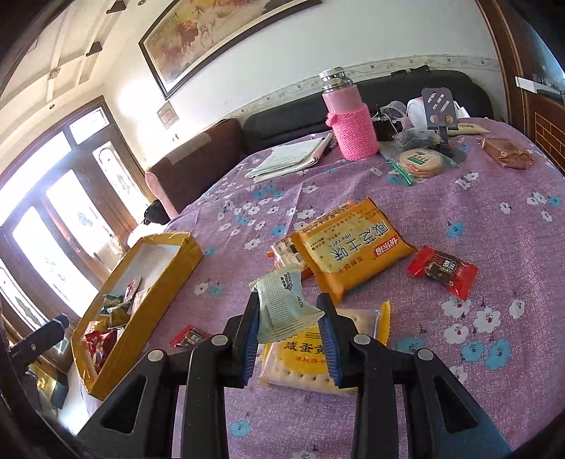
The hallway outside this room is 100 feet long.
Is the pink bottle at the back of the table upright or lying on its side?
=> Upright
Check whether the distance from the camera to the pale sachet @ (282,303) exceeds 0.21 meters. (yes/no)
=> No
Ranking point (330,157) and the spot @ (421,162) by distance from the camera, which comes out farther? Reply in plain English.
=> Given point (330,157) and the spot @ (421,162), the farther one from the lens is point (330,157).
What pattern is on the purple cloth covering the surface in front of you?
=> White and blue flowers
How much farther into the scene does point (334,95) lie than the large orange pack @ (349,247) in metres? Reply in plain English.
=> Point (334,95) is farther from the camera than the large orange pack @ (349,247) by 0.117 meters.
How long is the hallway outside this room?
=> 100 feet
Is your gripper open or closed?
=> Closed
what is distance of point (396,256) to the camera
(in metres) Reply in plain English.
=> Point (396,256) appears at a camera distance of 0.180 meters.
